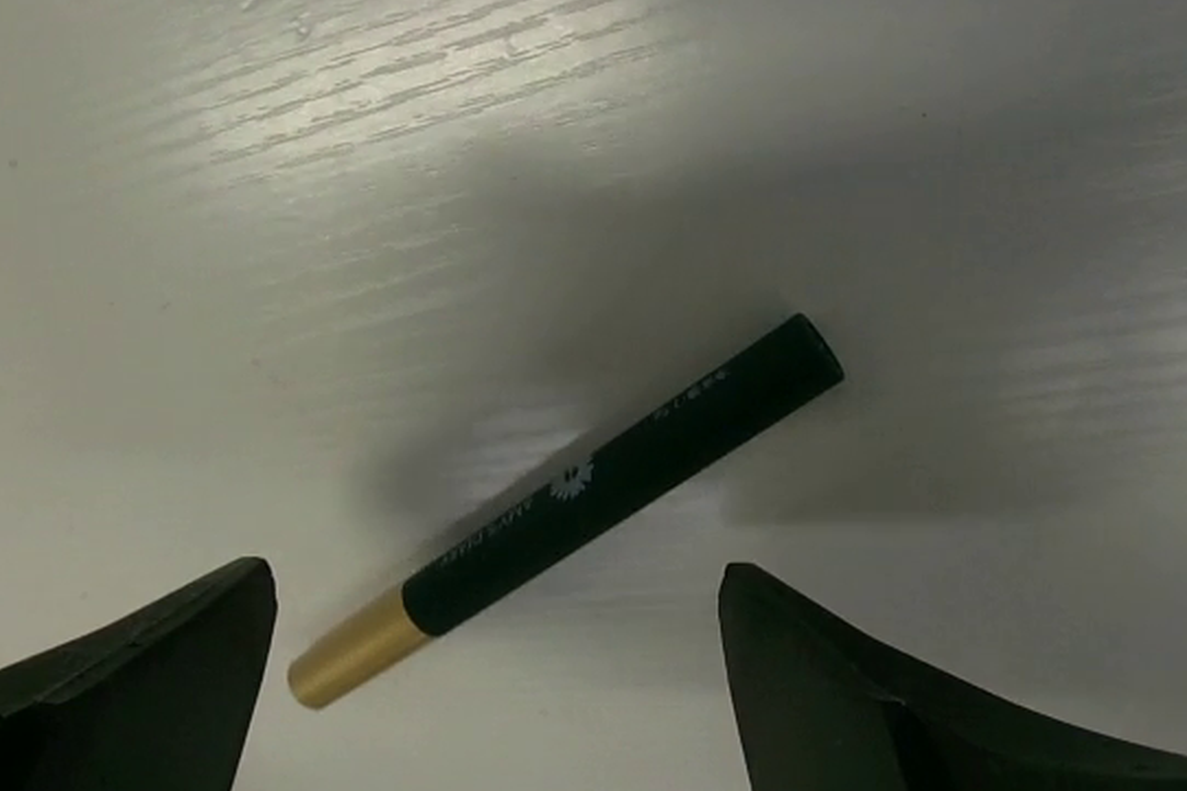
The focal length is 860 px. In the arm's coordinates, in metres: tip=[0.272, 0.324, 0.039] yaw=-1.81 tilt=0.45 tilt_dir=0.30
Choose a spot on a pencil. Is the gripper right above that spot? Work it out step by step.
Pencil: pixel (563, 511)
Where the gripper would land: (511, 545)
Error right in the picture ≈ 0.009 m
Error up in the picture ≈ 0.008 m
Picture right, in the arm's axes = (cos(yaw), sin(yaw)) = (cos(-1.81), sin(-1.81)) = (-0.237, -0.972)
Picture up, in the arm's axes = (-sin(yaw), cos(yaw)) = (0.972, -0.237)
Move = error right × picture right + error up × picture up = 0.009 × (-0.237, -0.972) + 0.008 × (0.972, -0.237) = (0.006, -0.011) m
Target = tip + move = (0.272, 0.324) + (0.006, -0.011) = (0.278, 0.313) m
Length of the move = √(0.006² + (-0.011)²) = 0.013 m
Lined up (within 0.02 m)? 0.013 < 0.02, so yes
